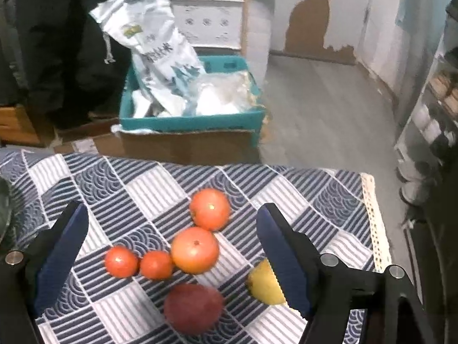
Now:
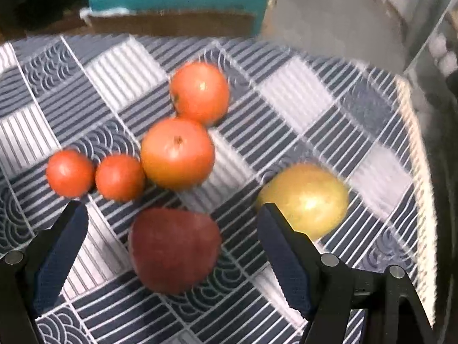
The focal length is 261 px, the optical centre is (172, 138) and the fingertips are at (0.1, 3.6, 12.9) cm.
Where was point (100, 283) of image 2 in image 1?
[142, 334]
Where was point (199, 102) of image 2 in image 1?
[209, 217]
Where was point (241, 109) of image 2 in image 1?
[238, 217]
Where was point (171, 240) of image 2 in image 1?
[193, 302]
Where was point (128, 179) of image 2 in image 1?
[162, 266]
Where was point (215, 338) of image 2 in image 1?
out of view
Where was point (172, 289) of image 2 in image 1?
[192, 333]
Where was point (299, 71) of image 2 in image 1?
[282, 185]
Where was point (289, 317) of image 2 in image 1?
out of view
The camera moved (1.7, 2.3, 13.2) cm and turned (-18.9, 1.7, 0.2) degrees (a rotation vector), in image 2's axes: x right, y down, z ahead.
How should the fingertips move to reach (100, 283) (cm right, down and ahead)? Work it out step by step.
Same point in image 1: (142, 334)
Lens distortion: too large to triangulate
Depth ≈ 20.3 cm
Right of the camera ≈ -6.4 cm
Down from the camera ≈ 13.1 cm
From the fingertips = (right, down, depth) - fingertips = (-6.4, 13.1, 20.3) - (0.1, 3.6, 12.9) = (-6.5, 9.5, 7.4) cm
Would closing now pinch that exact spot? no
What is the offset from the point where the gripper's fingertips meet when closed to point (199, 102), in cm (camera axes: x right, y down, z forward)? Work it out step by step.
Same point in image 1: (209, 217)
Lens distortion: too large to triangulate
Depth ≈ 23.6 cm
Right of the camera = (x - centre x) × depth / focal length = (199 - 172) × 23.6 / 261 = 2.4 cm
Down from the camera = (y - centre y) × depth / focal length = (102 - 138) × 23.6 / 261 = -3.3 cm
From the fingertips = (right, down, depth) - fingertips = (2.4, -3.3, 23.6) - (0.1, 3.6, 12.9) = (2.3, -6.9, 10.7) cm
Would closing now pinch that exact spot? no
